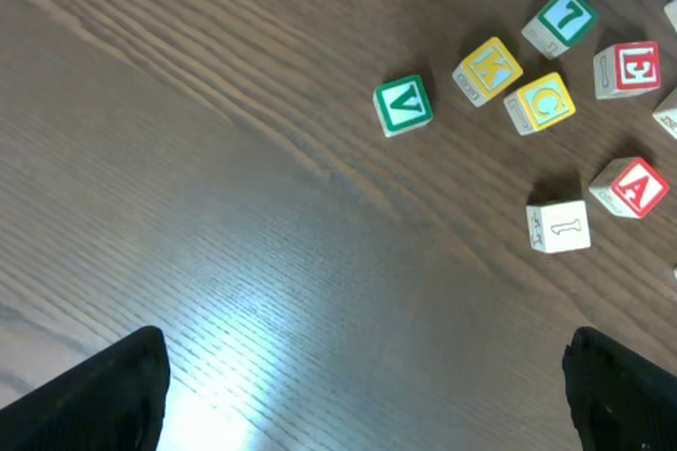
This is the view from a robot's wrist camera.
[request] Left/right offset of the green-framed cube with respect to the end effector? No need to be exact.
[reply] Right by 0.03m.
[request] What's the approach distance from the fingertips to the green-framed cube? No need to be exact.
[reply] 0.22m.
